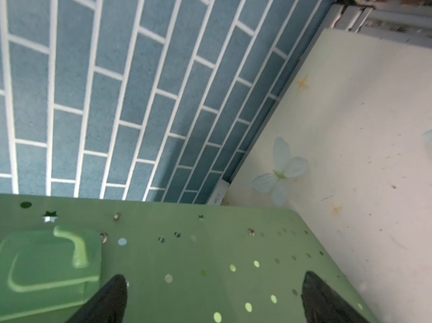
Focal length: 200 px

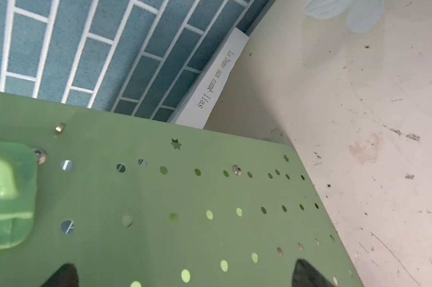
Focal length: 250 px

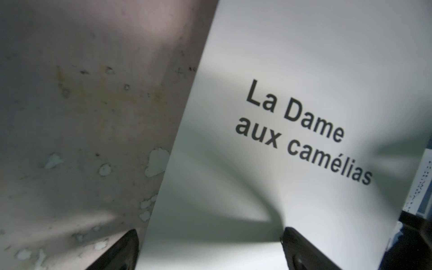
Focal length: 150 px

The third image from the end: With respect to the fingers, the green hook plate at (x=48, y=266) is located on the left.
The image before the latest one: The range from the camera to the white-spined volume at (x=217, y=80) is 13.6 inches.
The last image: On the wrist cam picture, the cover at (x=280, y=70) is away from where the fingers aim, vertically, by 3.4 inches up.
